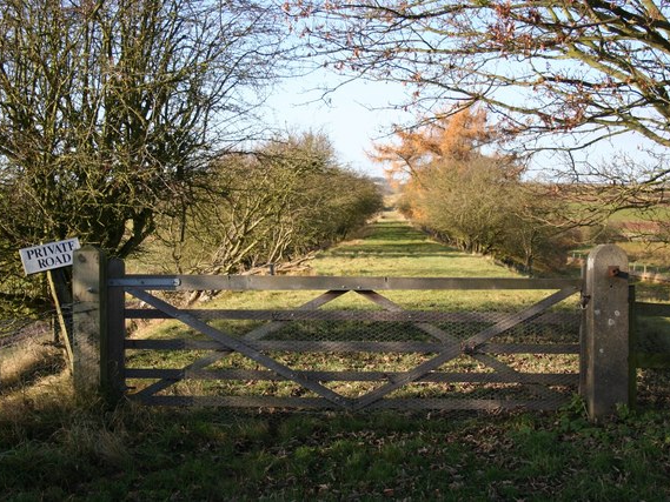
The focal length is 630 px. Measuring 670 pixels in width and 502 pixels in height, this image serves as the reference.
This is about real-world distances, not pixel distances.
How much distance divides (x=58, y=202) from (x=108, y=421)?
353 cm

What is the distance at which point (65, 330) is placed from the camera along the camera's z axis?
22.0 feet

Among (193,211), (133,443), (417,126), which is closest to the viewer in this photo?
(133,443)

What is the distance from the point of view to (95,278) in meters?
5.62

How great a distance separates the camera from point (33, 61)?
297 inches

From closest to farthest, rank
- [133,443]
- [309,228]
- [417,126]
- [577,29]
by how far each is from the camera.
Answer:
[133,443]
[577,29]
[417,126]
[309,228]

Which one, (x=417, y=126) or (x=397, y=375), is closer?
(x=397, y=375)

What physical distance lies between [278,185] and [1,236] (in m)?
9.01

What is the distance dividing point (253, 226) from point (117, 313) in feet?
36.3

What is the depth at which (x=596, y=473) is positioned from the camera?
4342mm

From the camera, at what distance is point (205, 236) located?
16102 millimetres

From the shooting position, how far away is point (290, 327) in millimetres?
9981

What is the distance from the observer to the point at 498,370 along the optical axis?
221 inches

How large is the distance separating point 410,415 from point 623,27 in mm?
4245

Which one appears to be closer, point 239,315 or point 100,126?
point 239,315

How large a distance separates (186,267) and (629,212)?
12.1 meters

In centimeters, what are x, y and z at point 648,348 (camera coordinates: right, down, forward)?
(460, 144, 915)

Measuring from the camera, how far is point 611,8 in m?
5.65

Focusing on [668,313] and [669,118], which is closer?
[668,313]

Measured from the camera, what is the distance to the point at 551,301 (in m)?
5.54

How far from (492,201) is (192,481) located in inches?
1194

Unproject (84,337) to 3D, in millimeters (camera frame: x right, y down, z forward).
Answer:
(-2220, 772, 5591)

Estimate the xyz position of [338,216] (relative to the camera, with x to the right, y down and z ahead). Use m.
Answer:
(0.21, -2.01, 36.91)
